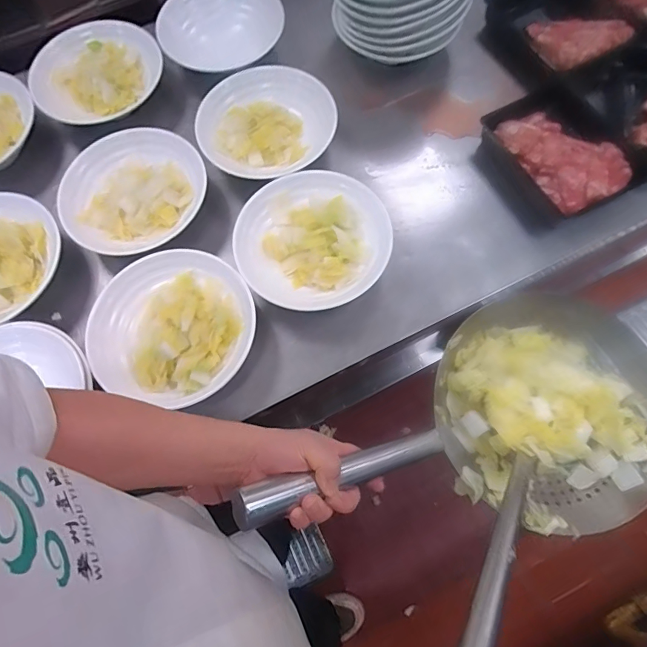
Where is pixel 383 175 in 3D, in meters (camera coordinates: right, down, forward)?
(0.100, -0.249, 0.705)

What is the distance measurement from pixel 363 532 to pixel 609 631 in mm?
624

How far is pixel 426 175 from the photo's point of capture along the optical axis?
2.267 feet

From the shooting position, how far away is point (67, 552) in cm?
20.6

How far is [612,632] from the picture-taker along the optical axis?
3.242 ft

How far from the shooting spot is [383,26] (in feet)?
2.109

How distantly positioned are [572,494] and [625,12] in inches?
31.77

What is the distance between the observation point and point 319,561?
1.213m

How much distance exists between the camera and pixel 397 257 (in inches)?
25.32

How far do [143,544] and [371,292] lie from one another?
1.443 feet

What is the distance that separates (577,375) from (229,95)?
2.166 feet

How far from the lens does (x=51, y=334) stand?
0.562 metres

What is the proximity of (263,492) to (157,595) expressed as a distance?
137 millimetres

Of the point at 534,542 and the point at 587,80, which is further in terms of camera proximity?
the point at 534,542

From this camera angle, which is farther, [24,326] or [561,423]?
[24,326]

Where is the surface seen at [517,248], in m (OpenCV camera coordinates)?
(0.294, -0.114, 0.637)

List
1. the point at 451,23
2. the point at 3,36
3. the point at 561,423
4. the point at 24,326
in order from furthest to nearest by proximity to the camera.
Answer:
the point at 3,36
the point at 451,23
the point at 24,326
the point at 561,423

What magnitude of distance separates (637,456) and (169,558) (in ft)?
1.691

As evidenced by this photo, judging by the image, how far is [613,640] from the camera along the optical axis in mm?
973

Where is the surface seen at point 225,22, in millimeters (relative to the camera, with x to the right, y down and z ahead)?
(-179, -546, 760)

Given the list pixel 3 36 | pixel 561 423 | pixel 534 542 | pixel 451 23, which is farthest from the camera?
pixel 3 36

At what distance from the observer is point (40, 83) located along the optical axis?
28.25 inches

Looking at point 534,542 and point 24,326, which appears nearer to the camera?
point 24,326
